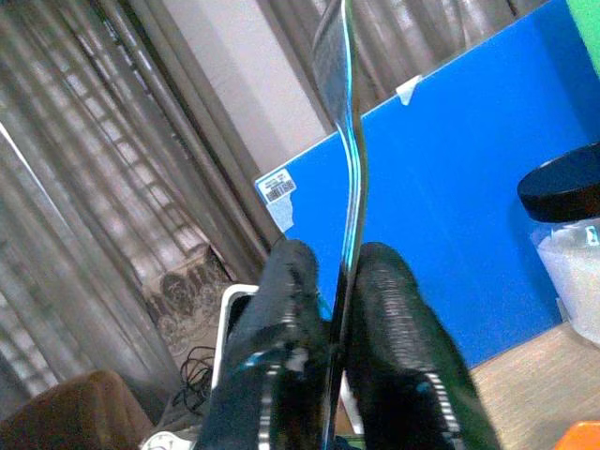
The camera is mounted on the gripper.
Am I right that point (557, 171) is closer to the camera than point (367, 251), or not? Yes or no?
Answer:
No
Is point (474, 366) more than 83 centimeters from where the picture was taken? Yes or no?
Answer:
No
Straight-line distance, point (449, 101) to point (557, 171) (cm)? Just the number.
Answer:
12.0
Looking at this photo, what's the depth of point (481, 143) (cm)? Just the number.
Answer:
38.1
